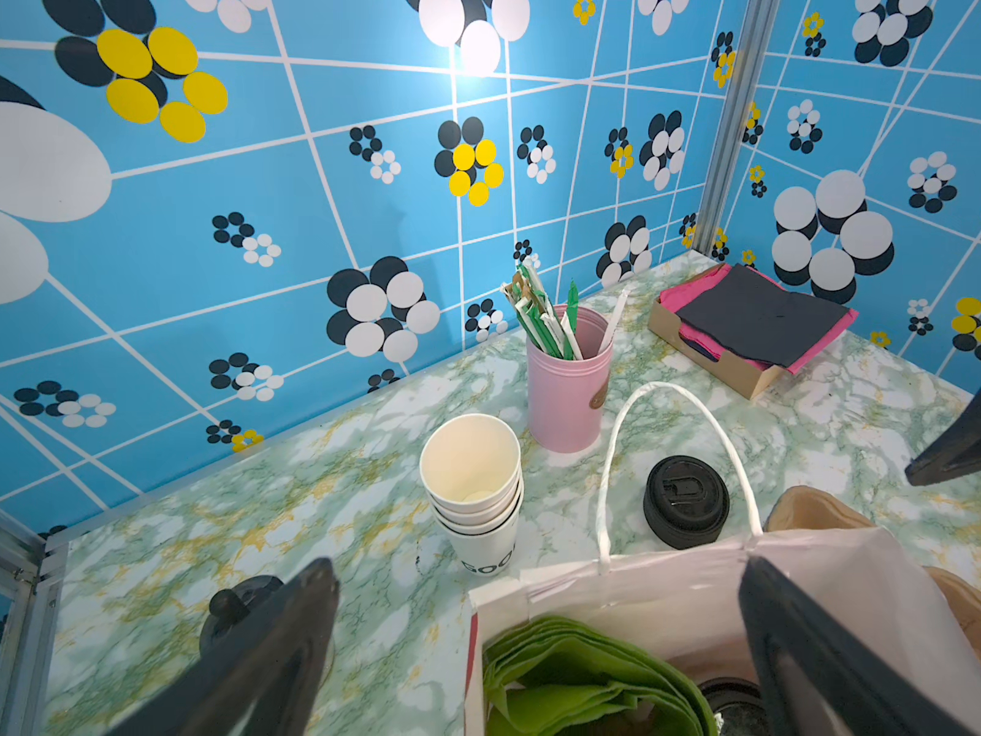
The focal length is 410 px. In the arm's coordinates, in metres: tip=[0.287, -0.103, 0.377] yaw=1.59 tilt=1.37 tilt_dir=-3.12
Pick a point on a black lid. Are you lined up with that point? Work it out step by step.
Black lid: pixel (687, 499)
Where the gripper would land if lowered straight down: below the image
Error right in the image ≈ 0.165 m
Error up in the image ≈ 0.209 m
Image right, in the arm's axes = (cos(yaw), sin(yaw)) = (cos(1.59), sin(1.59)) = (-0.019, 1.000)
Image up, in the arm's axes = (-sin(yaw), cos(yaw)) = (-1.000, -0.019)
Move = error right × image right + error up × image up = 0.165 × (-0.019, 1.000) + 0.209 × (-1.000, -0.019) = (-0.212, 0.161) m
Goal = tip + move = (0.287, -0.103) + (-0.212, 0.161) = (0.075, 0.058) m
Distance to move = √((-0.212)² + 0.161²) = 0.266 m
Lined up (within 0.02 m)? 0.266 ≥ 0.02, so no
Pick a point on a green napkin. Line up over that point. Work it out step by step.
Green napkin: pixel (585, 676)
Where the gripper would land if lowered straight down: below the image
Error right in the image ≈ 0.024 m
Error up in the image ≈ 0.025 m
Image right, in the arm's axes = (cos(yaw), sin(yaw)) = (cos(1.59), sin(1.59)) = (-0.019, 1.000)
Image up, in the arm's axes = (-sin(yaw), cos(yaw)) = (-1.000, -0.019)
Move = error right × image right + error up × image up = 0.024 × (-0.019, 1.000) + 0.025 × (-1.000, -0.019) = (-0.025, 0.024) m
Goal = tip + move = (0.287, -0.103) + (-0.025, 0.024) = (0.262, -0.079) m
Distance to move = √((-0.025)² + 0.024²) = 0.035 m
Lined up before the move (within 0.02 m)? 0.035 ≥ 0.02, so no
